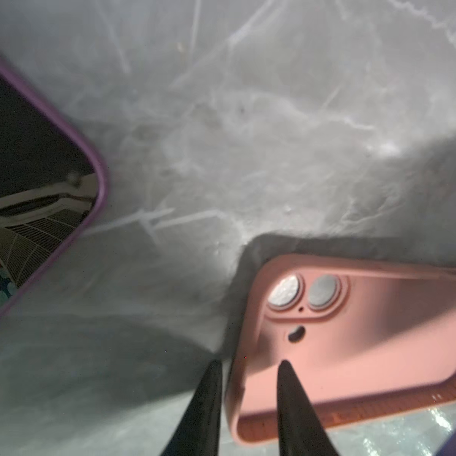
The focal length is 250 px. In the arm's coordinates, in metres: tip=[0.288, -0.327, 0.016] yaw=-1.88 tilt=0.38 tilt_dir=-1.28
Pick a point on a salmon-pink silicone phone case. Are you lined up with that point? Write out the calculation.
Salmon-pink silicone phone case: pixel (388, 352)
Spot straight below the gripper: (244, 366)
Gap right in the image ≈ 0.076 m
Gap up in the image ≈ -0.015 m (measured parallel to the ground, though from here the point appears above the landing spot)
Image right, in the arm's axes = (cos(yaw), sin(yaw)) = (cos(-1.88), sin(-1.88)) = (-0.304, -0.953)
Image up, in the arm's axes = (-sin(yaw), cos(yaw)) = (0.953, -0.304)
Move = gap right * image right + gap up * image up = 0.076 * (-0.304, -0.953) + (-0.015) * (0.953, -0.304) = (-0.037, -0.068) m
Target = tip + move = (0.288, -0.327) + (-0.037, -0.068) = (0.251, -0.395) m
Length of the move = sqrt((-0.037)^2 + (-0.068)^2) = 0.077 m
Lined up (within 0.02 m)? 0.077 >= 0.02, so no
